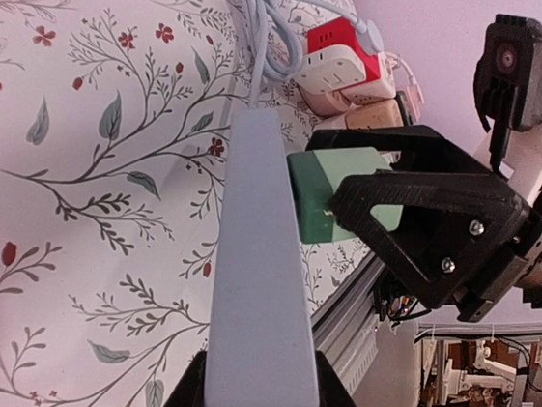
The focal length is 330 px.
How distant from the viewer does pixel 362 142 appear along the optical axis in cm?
15.9

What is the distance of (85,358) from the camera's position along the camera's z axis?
0.477 ft

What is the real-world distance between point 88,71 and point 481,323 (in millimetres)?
884

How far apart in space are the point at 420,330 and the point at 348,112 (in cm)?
64.3

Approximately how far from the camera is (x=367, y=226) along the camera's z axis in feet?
0.405

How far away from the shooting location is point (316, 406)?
0.064m

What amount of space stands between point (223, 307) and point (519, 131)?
150 millimetres

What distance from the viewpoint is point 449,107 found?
61.8 centimetres

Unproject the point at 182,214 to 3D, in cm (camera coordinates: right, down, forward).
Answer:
(-5.9, 0.7, 21.4)

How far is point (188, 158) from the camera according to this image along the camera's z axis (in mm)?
222

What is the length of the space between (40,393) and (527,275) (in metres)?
0.289

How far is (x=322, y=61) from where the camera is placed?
302 millimetres

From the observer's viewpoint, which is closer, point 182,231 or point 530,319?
point 182,231

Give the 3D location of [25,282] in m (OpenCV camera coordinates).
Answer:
(-0.119, 0.039, 0.126)

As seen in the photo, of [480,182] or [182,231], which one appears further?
[182,231]

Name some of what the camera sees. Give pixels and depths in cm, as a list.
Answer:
- grey socket strip (259,260): 9.7 cm
- green plug (317,197): 12.6 cm

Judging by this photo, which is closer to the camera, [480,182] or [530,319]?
[480,182]

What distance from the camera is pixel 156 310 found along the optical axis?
187 mm
